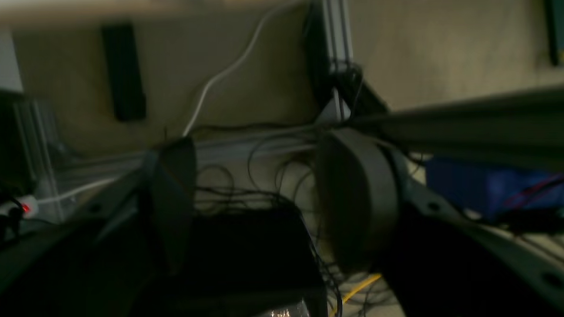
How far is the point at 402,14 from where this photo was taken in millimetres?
626

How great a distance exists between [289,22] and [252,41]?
0.071 metres

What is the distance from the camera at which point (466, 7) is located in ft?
2.054

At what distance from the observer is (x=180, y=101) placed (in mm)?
573

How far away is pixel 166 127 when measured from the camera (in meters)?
0.574

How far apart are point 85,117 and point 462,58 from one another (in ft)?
2.337

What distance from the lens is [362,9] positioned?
0.624 m

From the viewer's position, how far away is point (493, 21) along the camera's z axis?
0.630 metres

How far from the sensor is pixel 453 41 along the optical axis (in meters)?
0.632

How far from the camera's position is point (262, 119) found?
0.581m

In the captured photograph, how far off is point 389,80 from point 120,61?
49.8cm

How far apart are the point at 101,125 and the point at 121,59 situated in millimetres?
123

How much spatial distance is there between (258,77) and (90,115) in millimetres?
309

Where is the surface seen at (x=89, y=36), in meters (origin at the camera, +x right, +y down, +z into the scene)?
(-0.335, -0.211, 0.552)

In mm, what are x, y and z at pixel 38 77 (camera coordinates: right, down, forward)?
(-432, -143, 555)

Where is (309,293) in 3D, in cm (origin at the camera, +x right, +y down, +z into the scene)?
(3.5, 17.7, 40.8)

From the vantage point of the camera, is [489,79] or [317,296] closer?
[317,296]

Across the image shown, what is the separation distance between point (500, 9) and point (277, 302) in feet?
2.185

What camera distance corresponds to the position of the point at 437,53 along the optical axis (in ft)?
2.078

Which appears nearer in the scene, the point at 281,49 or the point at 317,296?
the point at 317,296
